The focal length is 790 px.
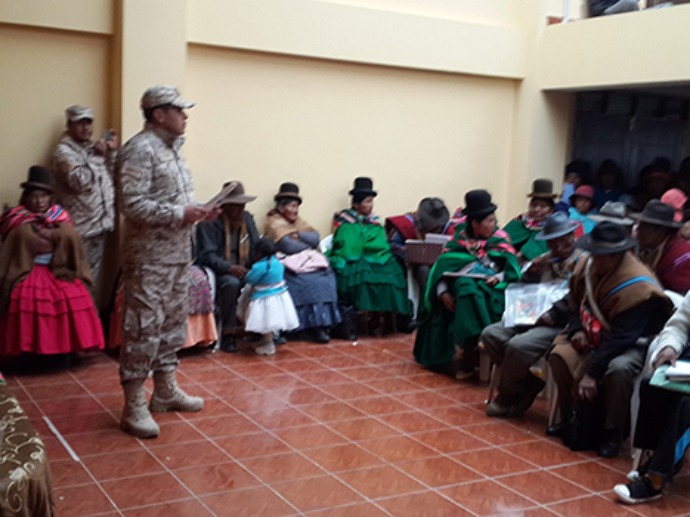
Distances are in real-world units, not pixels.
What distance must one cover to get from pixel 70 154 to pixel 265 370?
2.14 m

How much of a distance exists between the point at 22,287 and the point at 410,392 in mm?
2720

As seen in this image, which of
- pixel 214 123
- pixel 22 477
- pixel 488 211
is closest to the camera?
pixel 22 477

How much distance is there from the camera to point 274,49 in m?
6.87

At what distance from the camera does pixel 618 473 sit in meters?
4.13

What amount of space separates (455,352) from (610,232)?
1.90 meters

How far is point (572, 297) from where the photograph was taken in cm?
463

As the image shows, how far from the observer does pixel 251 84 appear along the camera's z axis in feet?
22.7

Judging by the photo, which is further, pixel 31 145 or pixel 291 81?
pixel 291 81

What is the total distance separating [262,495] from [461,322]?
7.87 feet

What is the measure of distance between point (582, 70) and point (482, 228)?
114 inches

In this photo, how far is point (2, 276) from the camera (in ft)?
17.5

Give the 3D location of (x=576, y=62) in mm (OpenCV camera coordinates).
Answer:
(2258, -1909, 7862)

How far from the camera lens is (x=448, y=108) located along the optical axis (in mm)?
8066

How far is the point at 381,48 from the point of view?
746cm

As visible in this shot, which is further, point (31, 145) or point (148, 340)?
point (31, 145)

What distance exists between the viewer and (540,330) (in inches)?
193

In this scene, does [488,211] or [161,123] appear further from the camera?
[488,211]

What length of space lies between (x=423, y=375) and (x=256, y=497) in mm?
2482

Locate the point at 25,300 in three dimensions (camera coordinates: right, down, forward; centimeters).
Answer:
(-215, 28, 527)

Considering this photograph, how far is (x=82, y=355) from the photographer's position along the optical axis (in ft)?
19.5

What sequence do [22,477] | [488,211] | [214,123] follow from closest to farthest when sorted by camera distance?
[22,477], [488,211], [214,123]

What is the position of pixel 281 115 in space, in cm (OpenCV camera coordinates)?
(-57, -128, 710)
